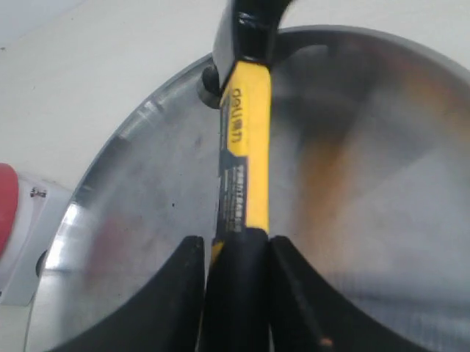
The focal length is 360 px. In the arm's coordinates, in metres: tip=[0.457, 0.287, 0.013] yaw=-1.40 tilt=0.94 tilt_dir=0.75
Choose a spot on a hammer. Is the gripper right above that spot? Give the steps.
Hammer: at (246, 147)
Going straight down, the gripper lands at: (297, 273)
Offset right in the image ≈ 0.015 m (measured in the arm's xy plane; from this camera angle, the point appears left of the landing spot)
Offset up in the image ≈ 0.031 m
Image right, in the arm's axes = (cos(yaw), sin(yaw)) = (cos(-1.40), sin(-1.40)) = (0.170, -0.985)
Image up, in the arm's axes = (-sin(yaw), cos(yaw)) = (0.985, 0.170)
Move = offset right × image right + offset up × image up = 0.015 × (0.170, -0.985) + 0.031 × (0.985, 0.170) = (0.033, -0.010) m
New position = tip + move = (0.457, 0.287) + (0.033, -0.010) = (0.490, 0.277) m
Distance to move = √(0.033² + (-0.010)²) = 0.034 m
Lined up (within 0.02 m)? 0.034 ≥ 0.02, so no
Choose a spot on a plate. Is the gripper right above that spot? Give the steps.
Plate: at (367, 147)
Going straight down, the gripper lands at: (297, 273)
Offset right in the image ≈ 0.035 m
Offset up in the image ≈ 0.051 m
Image right, in the arm's axes = (cos(yaw), sin(yaw)) = (cos(-1.40), sin(-1.40)) = (0.170, -0.985)
Image up, in the arm's axes = (-sin(yaw), cos(yaw)) = (0.985, 0.170)
Move = offset right × image right + offset up × image up = 0.035 × (0.170, -0.985) + 0.051 × (0.985, 0.170) = (0.056, -0.026) m
New position = tip + move = (0.457, 0.287) + (0.056, -0.026) = (0.513, 0.261) m
Distance to move = √(0.056² + (-0.026)²) = 0.062 m
Lined up (within 0.02 m)? 0.062 ≥ 0.02, so no
